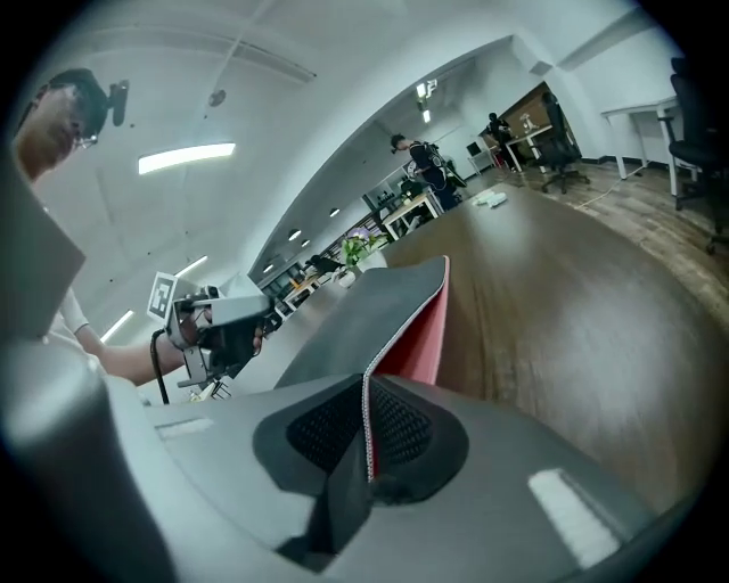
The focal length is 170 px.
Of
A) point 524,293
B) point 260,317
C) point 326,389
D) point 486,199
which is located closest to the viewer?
point 326,389

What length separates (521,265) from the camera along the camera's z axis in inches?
6.40

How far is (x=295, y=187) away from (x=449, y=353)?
3.439 m

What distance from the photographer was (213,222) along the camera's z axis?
134.87 inches

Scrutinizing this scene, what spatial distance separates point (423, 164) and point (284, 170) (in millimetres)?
2360

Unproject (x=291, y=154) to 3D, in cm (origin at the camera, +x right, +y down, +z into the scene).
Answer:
(-131.4, -226.5, 233.4)

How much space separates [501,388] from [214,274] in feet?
19.723

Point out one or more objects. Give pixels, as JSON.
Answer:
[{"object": "mat", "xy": [376, 302]}]

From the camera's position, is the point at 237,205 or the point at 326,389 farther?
the point at 237,205

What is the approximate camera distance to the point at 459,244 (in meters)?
0.317

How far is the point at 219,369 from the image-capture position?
175mm

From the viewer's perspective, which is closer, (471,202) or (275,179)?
(471,202)

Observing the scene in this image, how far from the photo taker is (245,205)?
3180 mm

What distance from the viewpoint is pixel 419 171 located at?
1984mm

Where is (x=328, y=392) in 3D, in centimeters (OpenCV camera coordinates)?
(-2.1, 5.4, 7.9)

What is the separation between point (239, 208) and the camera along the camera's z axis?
327.9cm

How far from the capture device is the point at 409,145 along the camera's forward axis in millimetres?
1855

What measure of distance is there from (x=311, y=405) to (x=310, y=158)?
3.242 metres
